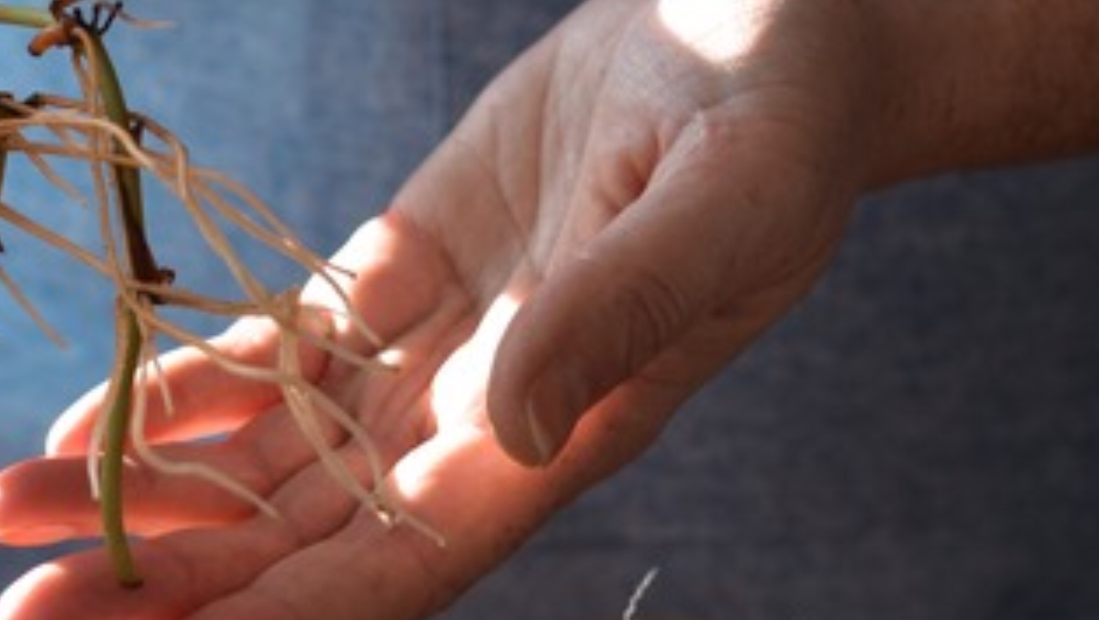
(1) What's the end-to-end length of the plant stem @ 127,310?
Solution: About 9.2 centimeters.
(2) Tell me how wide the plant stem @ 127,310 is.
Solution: 0.6 centimeters, roughly.
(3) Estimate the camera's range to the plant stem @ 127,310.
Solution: The plant stem @ 127,310 sits about 81.5 centimeters away.
